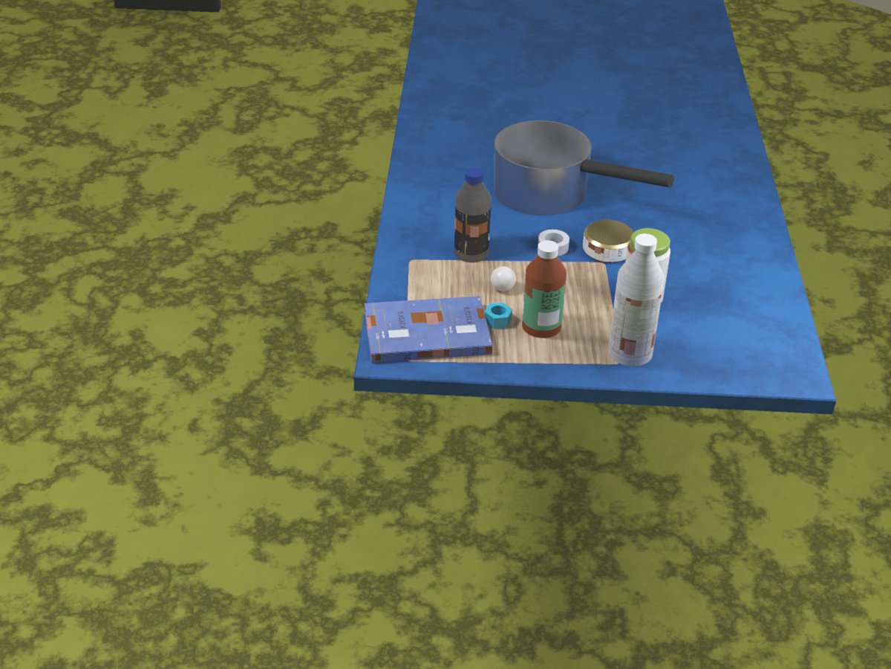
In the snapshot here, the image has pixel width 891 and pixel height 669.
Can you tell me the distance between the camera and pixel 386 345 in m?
1.910

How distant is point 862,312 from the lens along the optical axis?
127.25 inches

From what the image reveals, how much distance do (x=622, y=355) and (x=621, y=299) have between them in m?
0.097

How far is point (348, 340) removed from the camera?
310.4 centimetres

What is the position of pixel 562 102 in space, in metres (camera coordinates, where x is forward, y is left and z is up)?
(2.550, -0.234, 0.463)

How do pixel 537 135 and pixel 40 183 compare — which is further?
pixel 40 183

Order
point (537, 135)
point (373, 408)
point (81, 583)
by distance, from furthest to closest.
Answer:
point (373, 408) → point (81, 583) → point (537, 135)

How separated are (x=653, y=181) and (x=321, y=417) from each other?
1087 mm

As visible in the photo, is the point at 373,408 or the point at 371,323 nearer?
the point at 371,323

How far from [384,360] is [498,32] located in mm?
1153

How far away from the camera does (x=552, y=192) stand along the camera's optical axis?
219.8cm

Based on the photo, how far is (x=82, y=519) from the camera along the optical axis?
262.9 cm

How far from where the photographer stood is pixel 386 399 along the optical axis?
2939mm

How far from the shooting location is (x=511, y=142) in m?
2.300

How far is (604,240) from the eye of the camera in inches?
83.00

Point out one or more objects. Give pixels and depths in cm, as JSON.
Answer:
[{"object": "pot", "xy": [552, 153], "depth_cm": 233.0}]

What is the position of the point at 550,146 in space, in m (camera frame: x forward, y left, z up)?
(2.323, -0.192, 0.343)

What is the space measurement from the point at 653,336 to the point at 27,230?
2139 millimetres
